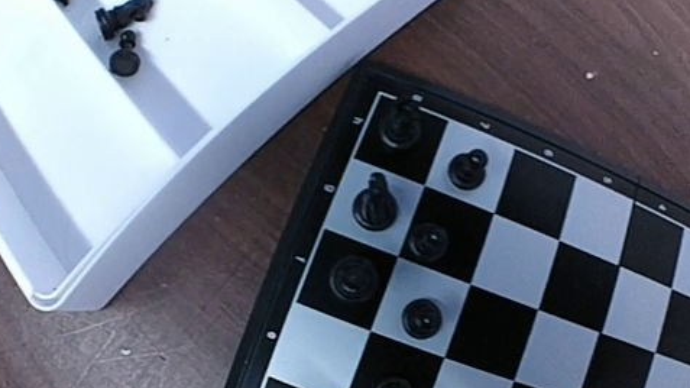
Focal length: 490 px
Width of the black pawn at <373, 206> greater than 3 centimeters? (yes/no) no
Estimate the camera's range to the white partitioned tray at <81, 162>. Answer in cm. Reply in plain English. 19.9 centimeters or so.
